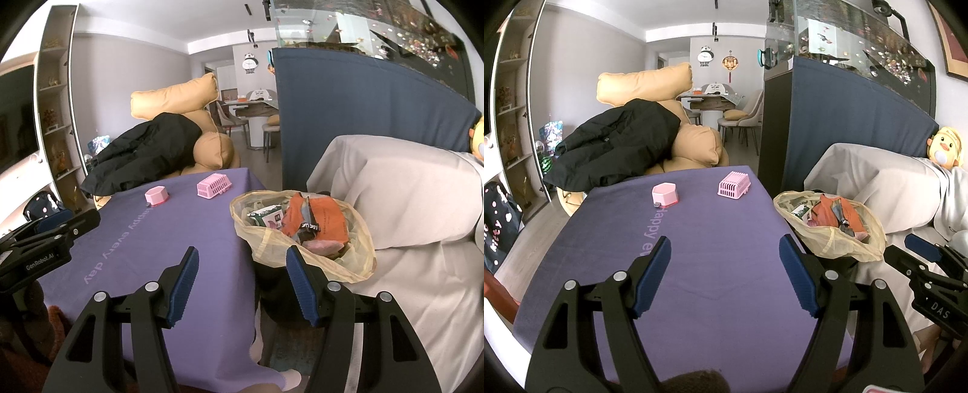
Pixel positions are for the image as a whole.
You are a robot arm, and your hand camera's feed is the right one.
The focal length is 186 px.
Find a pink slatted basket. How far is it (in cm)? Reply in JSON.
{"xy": [734, 184], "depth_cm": 43.5}
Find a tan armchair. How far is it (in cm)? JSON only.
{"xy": [665, 90], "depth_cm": 99.3}
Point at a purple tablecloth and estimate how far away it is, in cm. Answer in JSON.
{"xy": [696, 257], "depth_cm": 28.6}
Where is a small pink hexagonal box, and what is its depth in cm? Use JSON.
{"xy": [665, 195], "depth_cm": 41.0}
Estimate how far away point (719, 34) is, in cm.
308.3
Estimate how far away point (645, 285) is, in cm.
7.0
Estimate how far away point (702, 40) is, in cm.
324.1
